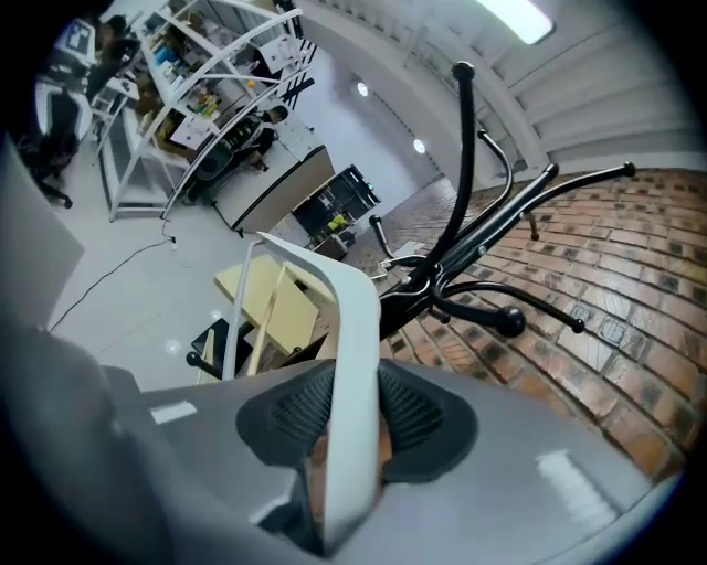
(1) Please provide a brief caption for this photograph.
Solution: Fisheye view of a gripper in an office
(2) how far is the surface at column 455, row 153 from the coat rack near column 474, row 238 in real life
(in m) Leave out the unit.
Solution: 1.56
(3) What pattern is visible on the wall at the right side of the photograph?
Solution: The wall displays a pattern of reddish-brown bricks separated by visible joints.
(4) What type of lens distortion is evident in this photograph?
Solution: Strong fisheye distortion
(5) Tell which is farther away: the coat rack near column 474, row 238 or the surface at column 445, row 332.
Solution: surface at column 445, row 332
